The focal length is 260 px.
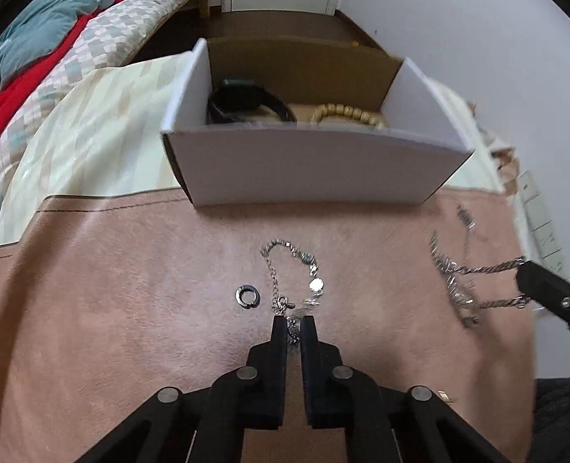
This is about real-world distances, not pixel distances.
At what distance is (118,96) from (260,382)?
306 mm

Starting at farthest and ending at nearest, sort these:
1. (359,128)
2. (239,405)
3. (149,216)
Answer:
(149,216), (359,128), (239,405)

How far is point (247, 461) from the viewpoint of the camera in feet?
0.330

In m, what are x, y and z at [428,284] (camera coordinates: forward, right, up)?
(0.159, 0.104, -0.036)

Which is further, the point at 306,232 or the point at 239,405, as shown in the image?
the point at 306,232

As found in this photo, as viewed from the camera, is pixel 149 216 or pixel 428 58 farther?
pixel 428 58

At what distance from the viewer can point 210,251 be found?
15.4 cm

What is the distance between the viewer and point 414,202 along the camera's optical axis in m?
0.186

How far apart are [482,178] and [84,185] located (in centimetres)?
38.2

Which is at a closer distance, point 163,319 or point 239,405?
point 239,405

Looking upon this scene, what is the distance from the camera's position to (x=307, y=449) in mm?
107

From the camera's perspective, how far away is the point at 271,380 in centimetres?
7.5

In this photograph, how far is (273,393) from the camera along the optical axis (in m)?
0.070

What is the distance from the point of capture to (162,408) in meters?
0.055

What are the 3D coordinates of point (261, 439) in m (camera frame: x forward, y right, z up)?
(0.108, -0.015, -0.116)

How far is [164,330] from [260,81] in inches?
8.15

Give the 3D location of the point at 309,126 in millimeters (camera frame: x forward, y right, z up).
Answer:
(113, 11, 50)

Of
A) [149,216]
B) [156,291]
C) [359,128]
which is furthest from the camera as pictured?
[149,216]

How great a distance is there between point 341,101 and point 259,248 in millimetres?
170

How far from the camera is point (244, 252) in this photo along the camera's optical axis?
15.7 cm

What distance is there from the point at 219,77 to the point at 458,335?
0.282 m

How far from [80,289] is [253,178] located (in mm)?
142

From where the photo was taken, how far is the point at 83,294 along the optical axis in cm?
13.1
